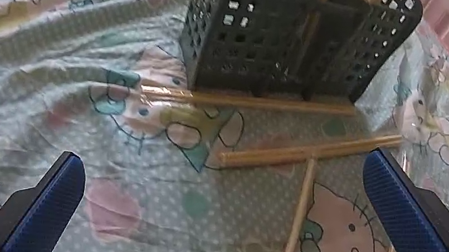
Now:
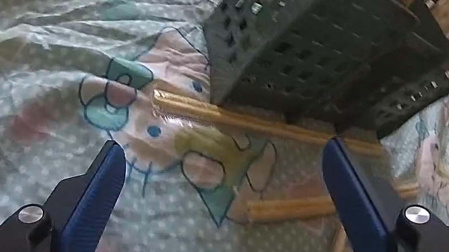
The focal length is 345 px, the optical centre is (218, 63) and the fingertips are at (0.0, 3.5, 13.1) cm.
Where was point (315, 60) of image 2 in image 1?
[251, 41]
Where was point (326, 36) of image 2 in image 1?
[248, 20]
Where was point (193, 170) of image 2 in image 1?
[175, 135]
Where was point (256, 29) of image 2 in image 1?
[202, 29]
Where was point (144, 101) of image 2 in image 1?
[135, 94]
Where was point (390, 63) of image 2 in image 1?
[328, 33]
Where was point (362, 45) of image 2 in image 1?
[283, 21]
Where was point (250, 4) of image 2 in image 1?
[198, 13]
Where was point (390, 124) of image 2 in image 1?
[358, 87]
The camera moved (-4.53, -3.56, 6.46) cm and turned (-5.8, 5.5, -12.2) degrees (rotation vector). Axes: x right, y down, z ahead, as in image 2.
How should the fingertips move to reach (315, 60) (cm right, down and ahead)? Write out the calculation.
In image 1: (251, 41)
Lens distortion: small
Without the rotation = (251, 41) rotated by (5.8, -5.5, 12.2) degrees = (226, 10)
Shift in x = 226 - 315 = -89 px
Pixels from centre = 226 - 218 = 8 px
Depth = (focal length · move right - pixels from centre · move ahead) / shift = (345 · (-4.53) - 8 · 6.46) / (-89) = (-1562.85 - 51.68) / (-89) = -1614.53 / (-89) = 18.1 cm
Right of the camera = (x - centre x) · depth / focal length = (315 - 218) · 18.1 / 345 = 5.1 cm
Down from the camera = (y - centre y) · depth / focal length = (60 - 63) · 18.1 / 345 = -0.2 cm
From the fingertips = (right, down, depth) - fingertips = (5.1, -0.2, 18.1) - (0.0, 3.5, 13.1) = (5.1, -3.7, 5.0) cm
Between the fingers? no
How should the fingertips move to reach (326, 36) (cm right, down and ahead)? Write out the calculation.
In image 1: (248, 20)
Lens distortion: small
Without the rotation = (248, 20) rotated by (5.8, -5.5, 12.2) degrees = (227, -12)
Shift in x = 227 - 326 = -99 px
Pixels from centre = 227 - 218 = 9 px
Depth = (focal length · move right - pixels from centre · move ahead) / shift = (345 · (-4.53) - 9 · 6.46) / (-99) = (-1562.85 - 58.14) / (-99) = -1620.99 / (-99) = 16.4 cm
Right of the camera ≈ 5.3 cm
Down from the camera ≈ -1.3 cm
From the fingertips = (right, down, depth) - fingertips = (5.3, -1.3, 16.4) - (0.0, 3.5, 13.1) = (5.3, -4.8, 3.3) cm
Between the fingers? no
